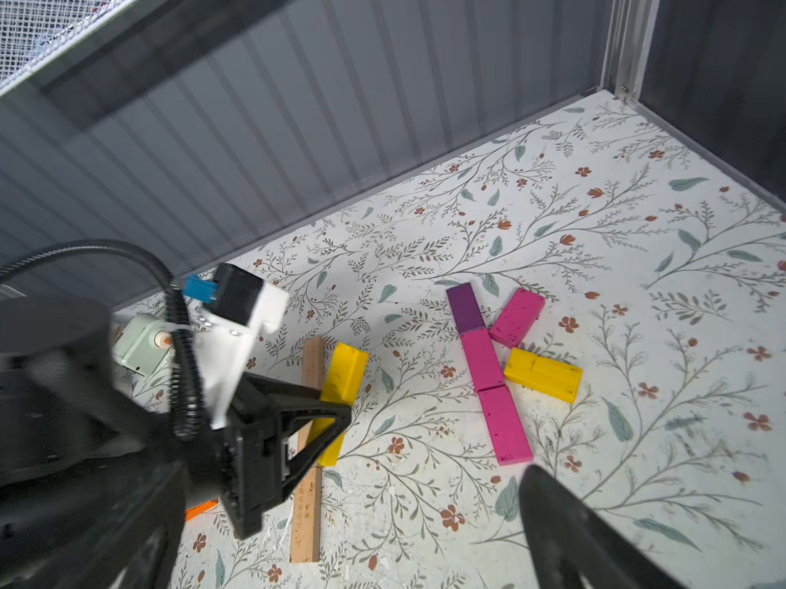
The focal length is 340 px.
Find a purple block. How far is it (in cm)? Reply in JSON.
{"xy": [464, 305], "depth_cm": 38.9}
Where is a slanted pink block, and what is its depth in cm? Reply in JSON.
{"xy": [520, 314], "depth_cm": 35.6}
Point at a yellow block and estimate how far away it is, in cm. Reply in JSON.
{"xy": [534, 372], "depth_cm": 32.0}
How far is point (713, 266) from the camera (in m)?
0.319
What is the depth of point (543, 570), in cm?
8.4
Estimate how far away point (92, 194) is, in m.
0.580
